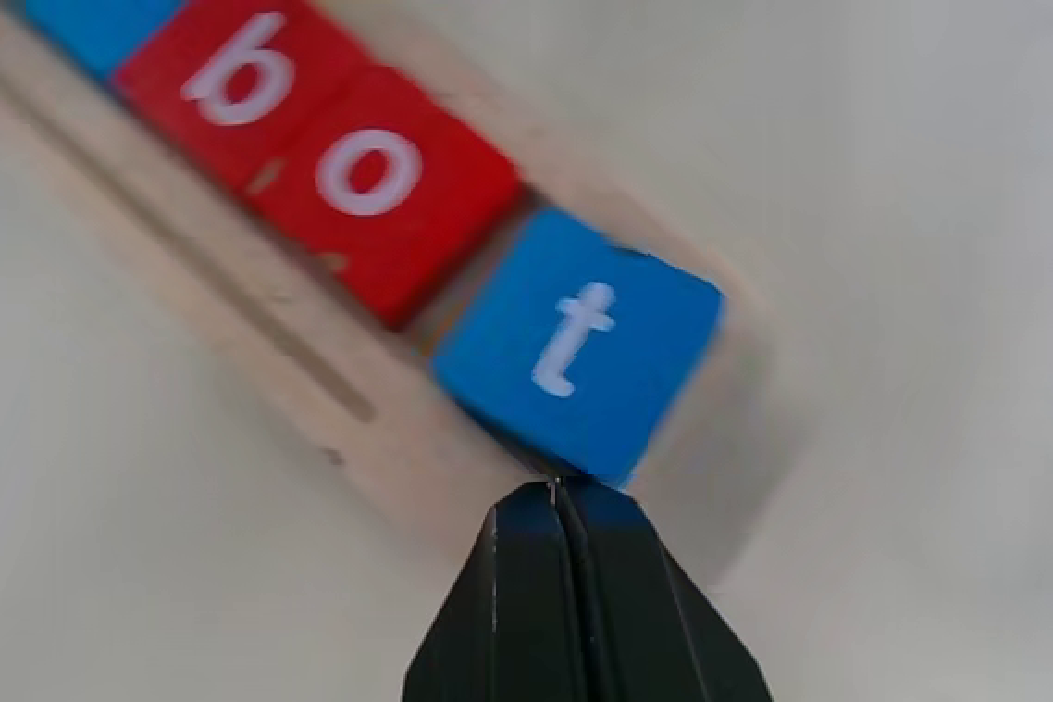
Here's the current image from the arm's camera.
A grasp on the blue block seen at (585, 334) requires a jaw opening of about 1.2 in.
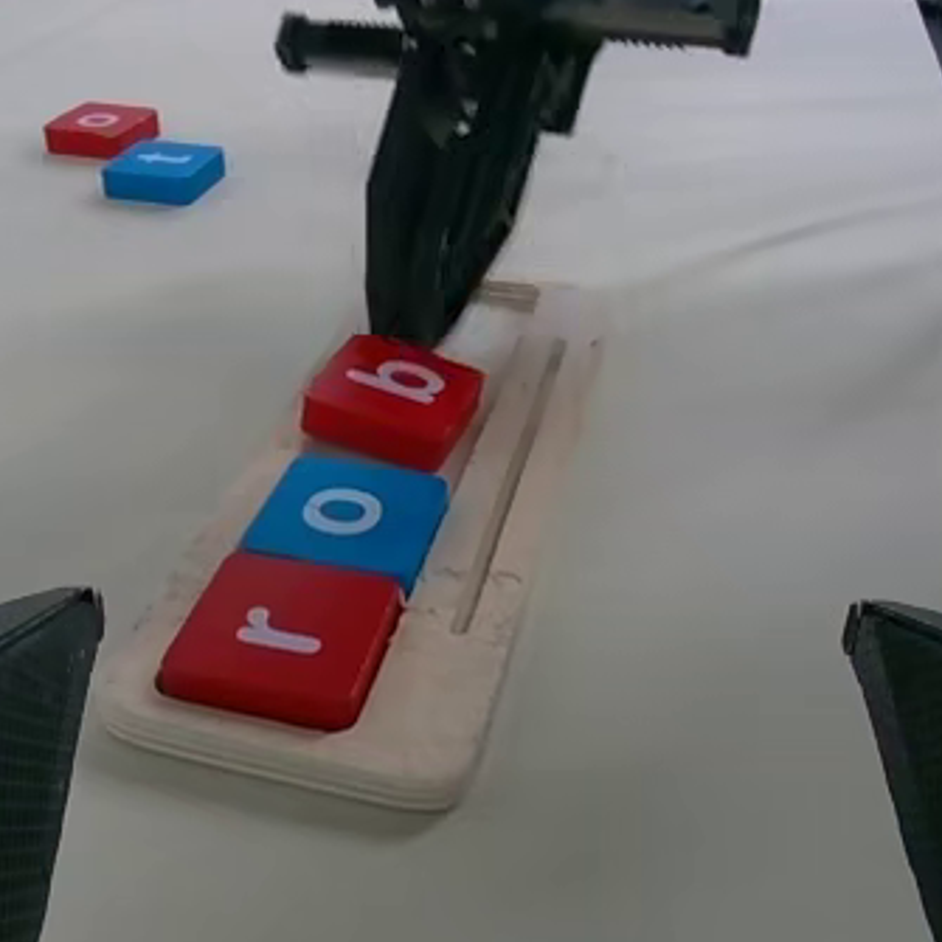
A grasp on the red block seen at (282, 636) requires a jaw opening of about 1.3 in.
